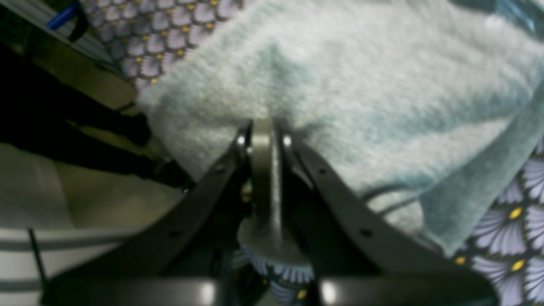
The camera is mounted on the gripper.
Q: Say how far pixel (x=500, y=14) is from pixel (x=516, y=61). I need it in cm. A rough figure will do. Leave out the unit.
A: 4
Q: farther from camera: pixel (x=220, y=173) than pixel (x=500, y=14)? (Y/N)
A: N
Q: Where along the depth axis is pixel (x=516, y=61), counting from the camera (cm)? A rough figure will do. Leave out the unit.
A: 14
Q: Which lies at a shorter distance from the camera: pixel (x=361, y=76) or pixel (x=144, y=21)?
A: pixel (x=361, y=76)
Q: Which is closest to the camera between pixel (x=219, y=18) and pixel (x=119, y=89)?
A: pixel (x=219, y=18)
